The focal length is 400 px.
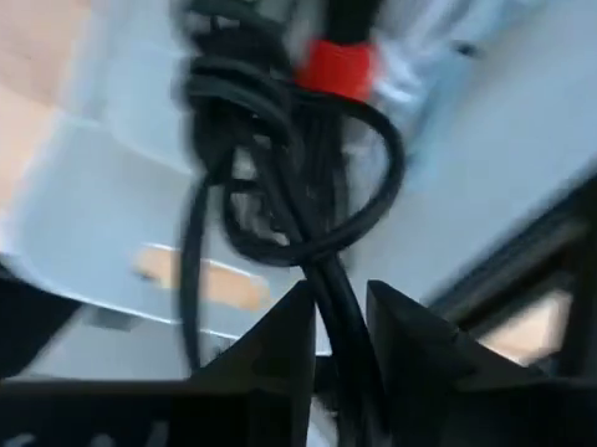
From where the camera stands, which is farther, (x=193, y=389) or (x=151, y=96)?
(x=151, y=96)

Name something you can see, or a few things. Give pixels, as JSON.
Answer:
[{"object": "black cable", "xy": [284, 186]}]

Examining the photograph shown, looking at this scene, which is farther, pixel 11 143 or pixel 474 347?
pixel 11 143

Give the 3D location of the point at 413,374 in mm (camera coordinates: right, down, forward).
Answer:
(22, 28, 74)

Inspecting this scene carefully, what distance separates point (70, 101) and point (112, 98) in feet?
0.057

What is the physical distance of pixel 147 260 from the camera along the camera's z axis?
0.235 m

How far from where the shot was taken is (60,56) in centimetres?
15.7

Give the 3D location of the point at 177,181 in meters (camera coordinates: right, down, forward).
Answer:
(-0.059, -0.020, 0.199)

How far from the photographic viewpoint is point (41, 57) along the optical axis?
6.16 inches

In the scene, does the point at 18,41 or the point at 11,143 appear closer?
the point at 18,41

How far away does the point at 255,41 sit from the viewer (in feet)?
0.349

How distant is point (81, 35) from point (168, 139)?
5.0 cm

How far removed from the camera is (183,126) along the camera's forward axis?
0.584 ft

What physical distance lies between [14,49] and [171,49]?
59 mm

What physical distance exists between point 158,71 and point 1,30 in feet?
0.182

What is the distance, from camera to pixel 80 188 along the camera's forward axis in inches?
7.82

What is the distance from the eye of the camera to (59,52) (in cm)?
15.6

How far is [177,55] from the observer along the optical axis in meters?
0.157
